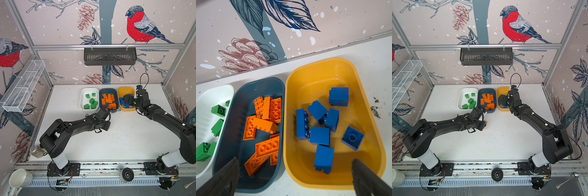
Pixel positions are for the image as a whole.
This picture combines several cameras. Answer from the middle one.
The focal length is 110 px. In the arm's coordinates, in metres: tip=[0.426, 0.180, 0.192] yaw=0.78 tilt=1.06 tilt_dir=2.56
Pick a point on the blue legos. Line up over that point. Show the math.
Blue legos: at (319, 136)
Where the gripper would land: (321, 169)
Offset right in the image: about 0.005 m
Offset up in the image: about 0.056 m
Image right, in the arm's axes = (cos(yaw), sin(yaw)) = (cos(0.78), sin(0.78)) = (0.711, 0.703)
Image up, in the arm's axes = (-sin(yaw), cos(yaw)) = (-0.703, 0.711)
Move = offset right * image right + offset up * image up = 0.005 * (0.711, 0.703) + 0.056 * (-0.703, 0.711) = (-0.036, 0.043) m
New position = tip + move = (0.426, 0.180) + (-0.036, 0.043) = (0.390, 0.223) m
Length of the move = sqrt((-0.036)^2 + 0.043^2) = 0.056 m
Lined up before the move (within 0.02 m)? 0.056 >= 0.02, so no
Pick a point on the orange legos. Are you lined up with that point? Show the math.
Orange legos: at (266, 147)
Where the gripper would land: (321, 169)
Offset right in the image: about -0.124 m
Offset up in the image: about 0.045 m
Image right, in the arm's axes = (cos(yaw), sin(yaw)) = (cos(0.78), sin(0.78)) = (0.711, 0.703)
Image up, in the arm's axes = (-sin(yaw), cos(yaw)) = (-0.703, 0.711)
Move = offset right * image right + offset up * image up = -0.124 * (0.711, 0.703) + 0.045 * (-0.703, 0.711) = (-0.120, -0.055) m
New position = tip + move = (0.426, 0.180) + (-0.120, -0.055) = (0.306, 0.125) m
Length of the move = sqrt((-0.120)^2 + (-0.055)^2) = 0.132 m
Lined up (within 0.02 m)? 0.132 >= 0.02, so no
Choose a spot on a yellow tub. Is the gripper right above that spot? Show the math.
Yellow tub: at (309, 73)
Where the gripper would land: (321, 169)
Offset right in the image: about -0.003 m
Offset up in the image: about 0.211 m
Image right, in the arm's axes = (cos(yaw), sin(yaw)) = (cos(0.78), sin(0.78)) = (0.711, 0.703)
Image up, in the arm's axes = (-sin(yaw), cos(yaw)) = (-0.703, 0.711)
Move = offset right * image right + offset up * image up = -0.003 * (0.711, 0.703) + 0.211 * (-0.703, 0.711) = (-0.150, 0.148) m
New position = tip + move = (0.426, 0.180) + (-0.150, 0.148) = (0.276, 0.328) m
Length of the move = sqrt((-0.150)^2 + 0.148^2) = 0.211 m
Lined up (within 0.02 m)? 0.211 >= 0.02, so no
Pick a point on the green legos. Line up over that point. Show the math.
Green legos: at (201, 152)
Where the gripper would land: (321, 169)
Offset right in the image: about -0.327 m
Offset up in the image: about 0.043 m
Image right, in the arm's axes = (cos(yaw), sin(yaw)) = (cos(0.78), sin(0.78)) = (0.711, 0.703)
Image up, in the arm's axes = (-sin(yaw), cos(yaw)) = (-0.703, 0.711)
Move = offset right * image right + offset up * image up = -0.327 * (0.711, 0.703) + 0.043 * (-0.703, 0.711) = (-0.263, -0.199) m
New position = tip + move = (0.426, 0.180) + (-0.263, -0.199) = (0.163, -0.019) m
Length of the move = sqrt((-0.263)^2 + (-0.199)^2) = 0.330 m
Lined up before the move (within 0.02 m)? 0.330 >= 0.02, so no
